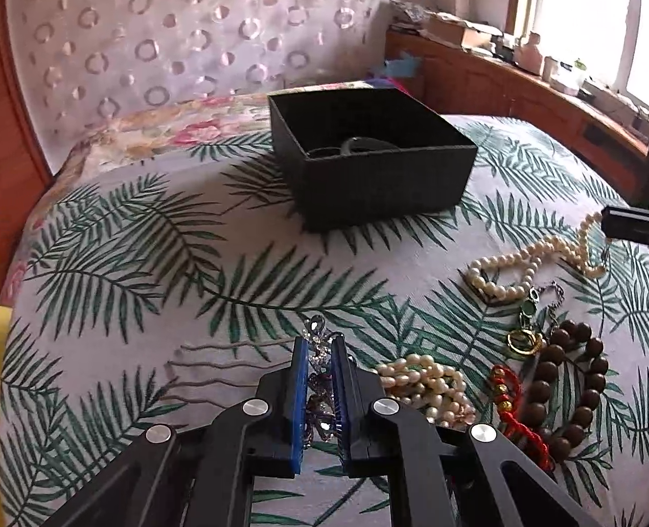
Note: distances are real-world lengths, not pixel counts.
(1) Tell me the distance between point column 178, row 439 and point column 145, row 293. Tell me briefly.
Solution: approx 5.3 inches
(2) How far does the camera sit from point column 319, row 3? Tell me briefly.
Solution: It's roughly 57.9 inches from the lens.
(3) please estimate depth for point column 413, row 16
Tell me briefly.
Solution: It's 59.8 inches away.
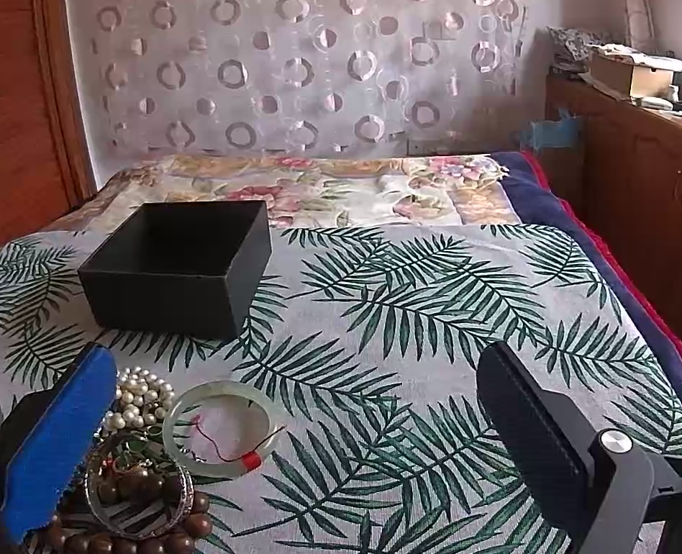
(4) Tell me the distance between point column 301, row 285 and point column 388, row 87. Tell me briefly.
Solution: approx 74.2 inches
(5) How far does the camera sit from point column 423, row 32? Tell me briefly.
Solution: It's roughly 72.6 inches from the lens.
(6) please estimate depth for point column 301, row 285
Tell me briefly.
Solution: It's 14.9 inches away.
